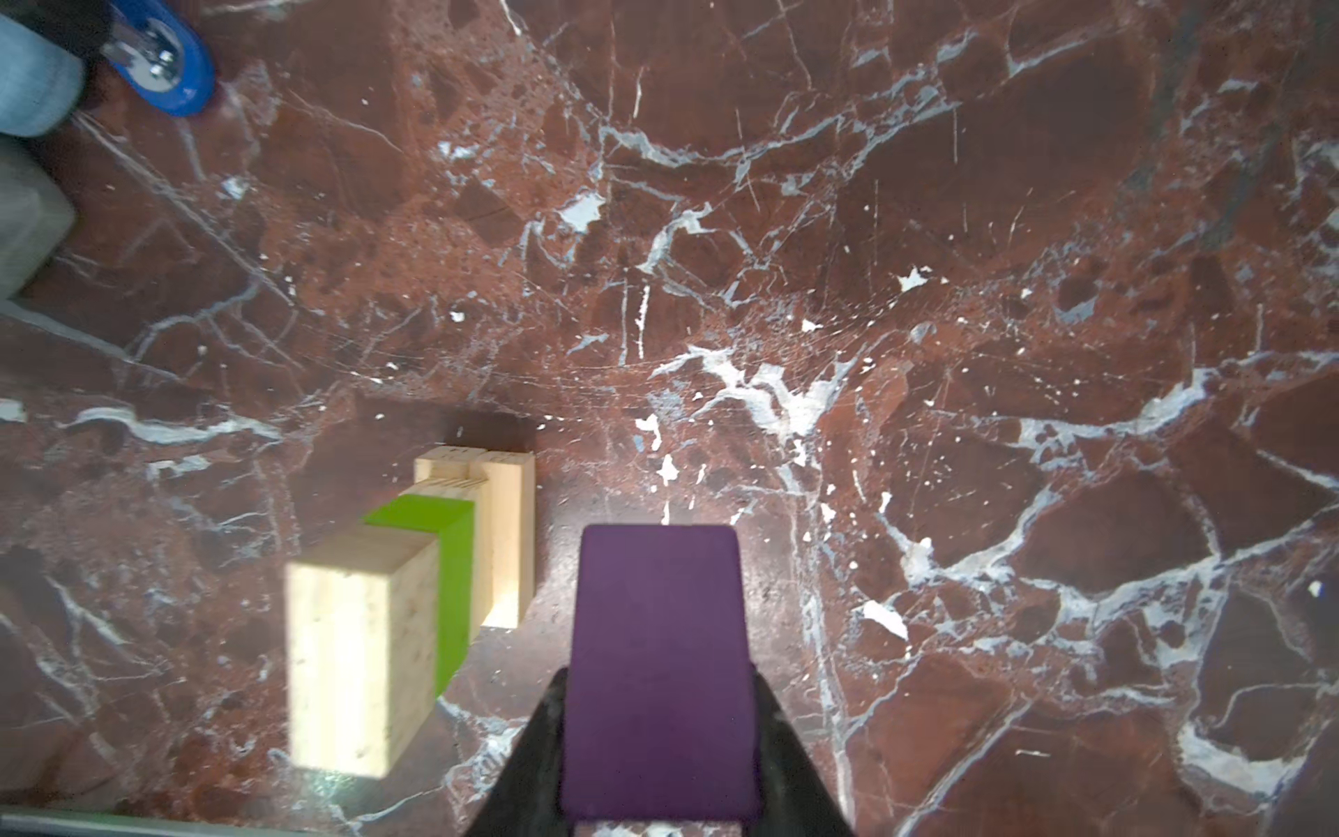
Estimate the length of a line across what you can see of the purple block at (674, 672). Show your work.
Actual span ≈ 3.0 cm
Edges: (569, 672), (751, 672)
Span in the image = 751 - 569 = 182 px
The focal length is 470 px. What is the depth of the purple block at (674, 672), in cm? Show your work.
Depth = focal length · actual span / span in the image = 470 · 3.0 / 182 = 7.7 cm
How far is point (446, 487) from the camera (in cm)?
20.0
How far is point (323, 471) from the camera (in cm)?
25.1
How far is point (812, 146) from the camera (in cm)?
21.5
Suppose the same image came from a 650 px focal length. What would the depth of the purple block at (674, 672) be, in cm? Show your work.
Depth = focal length · actual span / span in the image = 650 · 3.0 / 182 = 10.7 cm
